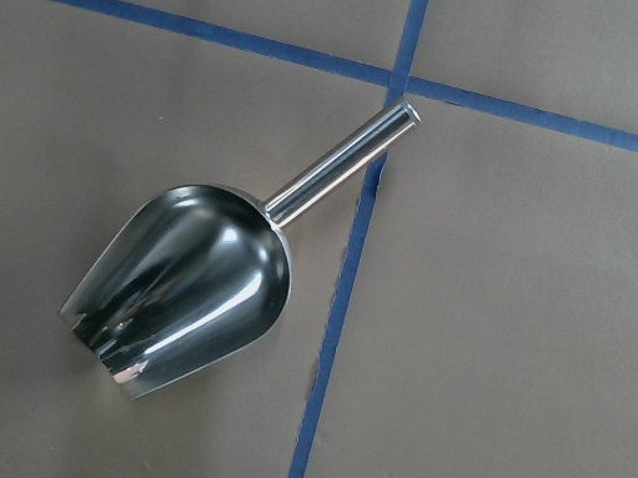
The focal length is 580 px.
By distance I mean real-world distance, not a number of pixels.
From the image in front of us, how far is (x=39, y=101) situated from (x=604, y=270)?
14.18 inches

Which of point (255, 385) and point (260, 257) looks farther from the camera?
point (255, 385)

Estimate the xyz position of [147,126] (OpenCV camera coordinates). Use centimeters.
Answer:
(-10.3, -6.7, 34.8)

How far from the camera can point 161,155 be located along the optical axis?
349 millimetres

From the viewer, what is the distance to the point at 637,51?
0.346 meters

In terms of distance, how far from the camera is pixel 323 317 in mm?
360

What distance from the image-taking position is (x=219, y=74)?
345 mm

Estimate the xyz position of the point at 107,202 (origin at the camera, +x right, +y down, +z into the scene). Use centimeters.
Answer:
(-12.8, -2.2, 35.2)

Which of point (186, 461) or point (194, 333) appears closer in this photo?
point (194, 333)

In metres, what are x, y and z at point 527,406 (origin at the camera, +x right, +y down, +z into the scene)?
(0.133, 0.107, 0.367)

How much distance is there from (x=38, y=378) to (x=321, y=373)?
0.578ft

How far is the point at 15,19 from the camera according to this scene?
1.118 ft

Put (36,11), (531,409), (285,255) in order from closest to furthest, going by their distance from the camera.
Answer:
(285,255) → (36,11) → (531,409)

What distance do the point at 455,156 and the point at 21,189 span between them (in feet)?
0.862

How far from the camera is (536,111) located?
0.348 metres

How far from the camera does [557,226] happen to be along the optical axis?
356mm

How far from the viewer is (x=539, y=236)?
35.6 cm

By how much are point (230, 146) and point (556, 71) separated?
0.202 m

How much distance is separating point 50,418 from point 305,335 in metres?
0.168

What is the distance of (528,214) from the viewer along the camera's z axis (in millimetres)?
355

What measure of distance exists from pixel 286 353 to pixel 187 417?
7.4cm

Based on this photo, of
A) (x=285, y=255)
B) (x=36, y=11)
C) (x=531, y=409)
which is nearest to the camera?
(x=285, y=255)

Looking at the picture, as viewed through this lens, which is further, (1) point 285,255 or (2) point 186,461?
(2) point 186,461
